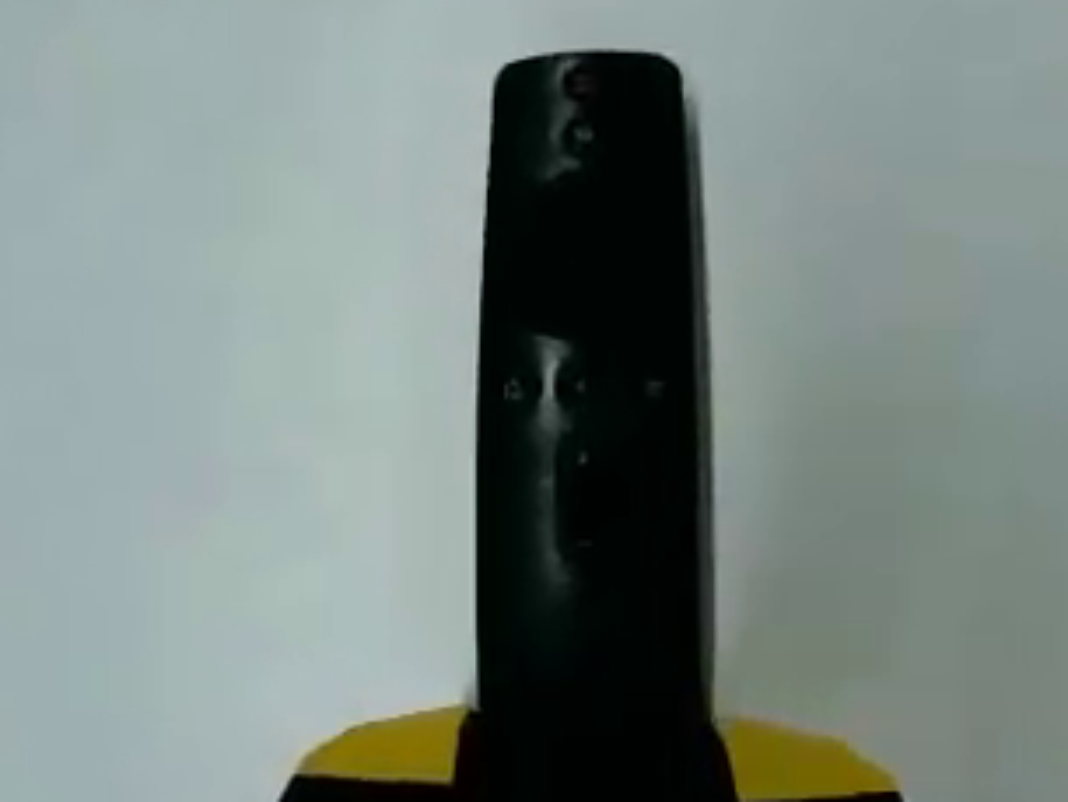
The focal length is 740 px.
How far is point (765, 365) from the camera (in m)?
0.14
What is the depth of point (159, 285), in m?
0.15
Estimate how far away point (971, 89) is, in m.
0.15
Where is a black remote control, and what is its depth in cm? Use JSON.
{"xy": [593, 723], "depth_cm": 10.5}
